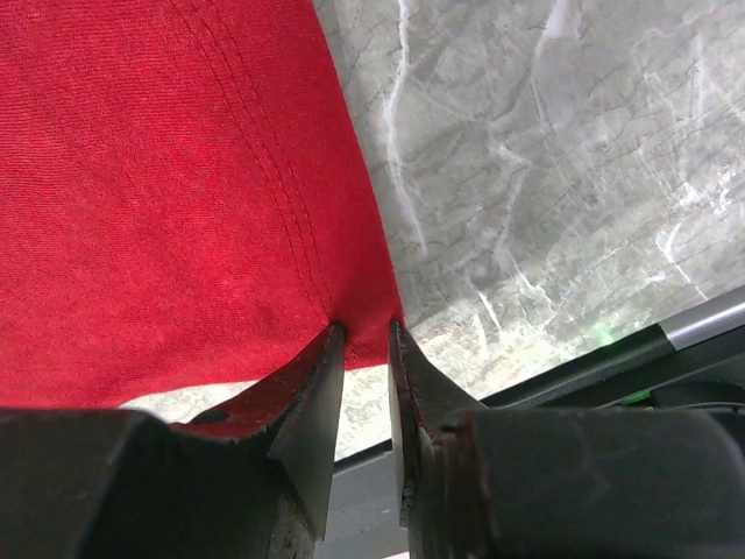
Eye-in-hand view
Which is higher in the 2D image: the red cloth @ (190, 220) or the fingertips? The red cloth @ (190, 220) is higher in the 2D image.
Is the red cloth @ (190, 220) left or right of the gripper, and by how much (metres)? 0.044 m to the left, roughly.
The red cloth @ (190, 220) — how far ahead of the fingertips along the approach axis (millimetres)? 5 mm in the pointing direction.
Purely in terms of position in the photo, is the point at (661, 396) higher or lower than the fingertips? In the photo, the point at (661, 396) appears lower than the fingertips.
